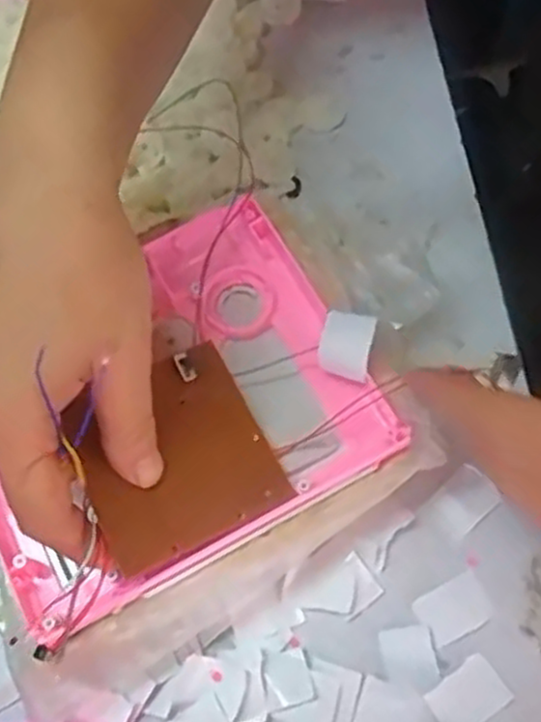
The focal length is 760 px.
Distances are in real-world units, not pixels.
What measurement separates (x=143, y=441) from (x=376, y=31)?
0.932 ft

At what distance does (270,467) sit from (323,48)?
25.4 centimetres

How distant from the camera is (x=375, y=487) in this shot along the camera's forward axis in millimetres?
297

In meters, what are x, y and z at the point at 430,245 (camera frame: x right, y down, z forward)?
(0.078, -0.057, 0.377)

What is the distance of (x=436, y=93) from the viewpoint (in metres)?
0.408

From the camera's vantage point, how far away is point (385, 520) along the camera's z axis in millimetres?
321

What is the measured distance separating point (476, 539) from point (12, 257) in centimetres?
21.7

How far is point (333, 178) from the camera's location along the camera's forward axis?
1.298 feet

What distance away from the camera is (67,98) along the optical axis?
240 millimetres

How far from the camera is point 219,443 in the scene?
301 millimetres

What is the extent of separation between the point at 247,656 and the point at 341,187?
0.760 feet

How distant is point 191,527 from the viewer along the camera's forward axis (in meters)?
0.288

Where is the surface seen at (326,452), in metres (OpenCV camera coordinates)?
(0.022, 0.037, 0.308)

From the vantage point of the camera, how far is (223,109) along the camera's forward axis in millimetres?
399

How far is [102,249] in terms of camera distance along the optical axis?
0.240m

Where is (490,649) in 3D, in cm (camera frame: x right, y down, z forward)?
(8.6, 11.4, 30.4)

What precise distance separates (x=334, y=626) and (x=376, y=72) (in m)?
0.289
